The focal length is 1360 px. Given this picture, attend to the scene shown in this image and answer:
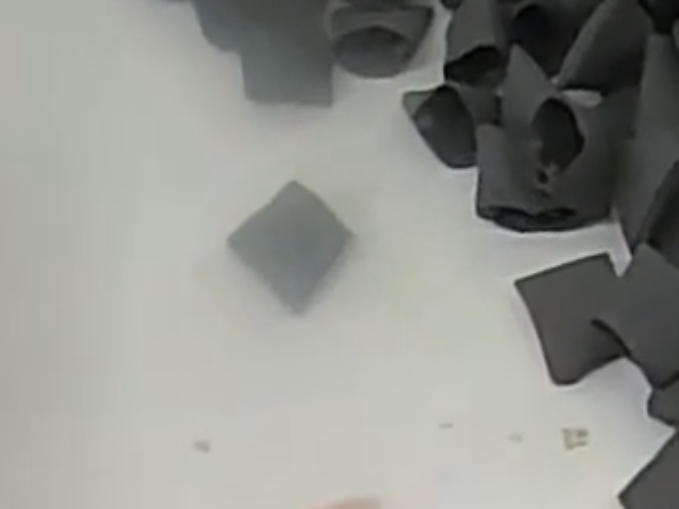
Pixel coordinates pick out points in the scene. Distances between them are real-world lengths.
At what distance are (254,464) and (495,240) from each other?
0.388 ft

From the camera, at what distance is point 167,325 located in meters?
0.51

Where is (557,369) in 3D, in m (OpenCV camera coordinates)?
(0.075, 0.040, 0.471)

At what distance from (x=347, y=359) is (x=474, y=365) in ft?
0.15

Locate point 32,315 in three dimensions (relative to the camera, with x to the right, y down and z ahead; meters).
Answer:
(-0.111, 0.022, 0.517)

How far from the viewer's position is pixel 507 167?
0.51 m

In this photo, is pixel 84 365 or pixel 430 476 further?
pixel 84 365

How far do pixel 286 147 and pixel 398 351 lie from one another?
4.27 inches

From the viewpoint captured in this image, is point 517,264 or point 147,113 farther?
point 147,113

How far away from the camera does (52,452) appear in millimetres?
481

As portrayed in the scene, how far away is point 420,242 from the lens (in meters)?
0.51

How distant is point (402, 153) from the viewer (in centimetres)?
53.0

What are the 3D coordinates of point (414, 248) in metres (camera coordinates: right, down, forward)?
(0.028, -0.002, 0.505)

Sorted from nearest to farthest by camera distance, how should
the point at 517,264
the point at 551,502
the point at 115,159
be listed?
the point at 551,502 → the point at 517,264 → the point at 115,159

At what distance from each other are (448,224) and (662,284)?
9.0 cm

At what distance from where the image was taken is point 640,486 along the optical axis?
432 mm

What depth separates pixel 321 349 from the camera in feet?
1.61

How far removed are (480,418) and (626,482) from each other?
0.06 meters

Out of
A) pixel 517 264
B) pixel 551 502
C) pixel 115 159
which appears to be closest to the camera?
pixel 551 502

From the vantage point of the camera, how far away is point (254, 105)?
1.849 feet

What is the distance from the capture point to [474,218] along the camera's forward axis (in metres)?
0.51

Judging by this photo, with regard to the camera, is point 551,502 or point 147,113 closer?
point 551,502

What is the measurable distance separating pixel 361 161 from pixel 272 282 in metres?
0.06
